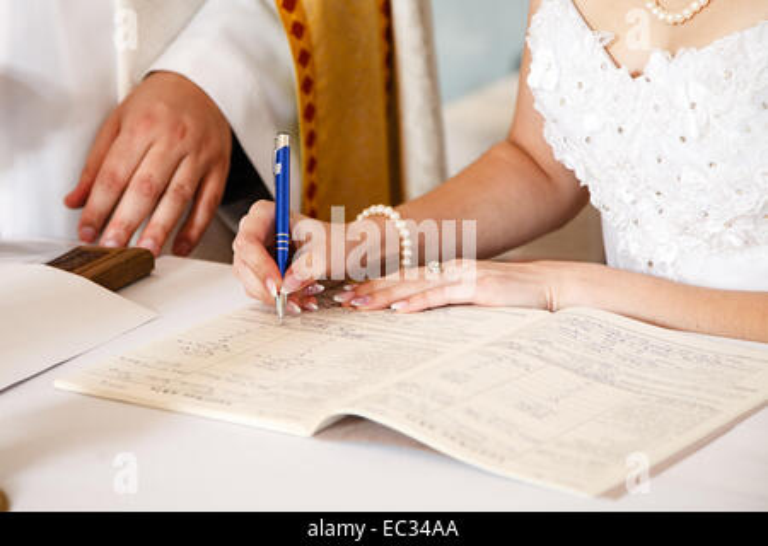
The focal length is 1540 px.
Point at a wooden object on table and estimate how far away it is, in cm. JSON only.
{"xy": [106, 265], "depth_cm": 115.3}
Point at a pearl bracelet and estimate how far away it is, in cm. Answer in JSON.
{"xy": [400, 231], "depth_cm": 120.8}
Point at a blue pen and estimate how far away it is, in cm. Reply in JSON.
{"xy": [282, 212], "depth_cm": 106.9}
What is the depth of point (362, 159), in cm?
158.6
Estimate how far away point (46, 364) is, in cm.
100.7
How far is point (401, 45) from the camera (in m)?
1.55
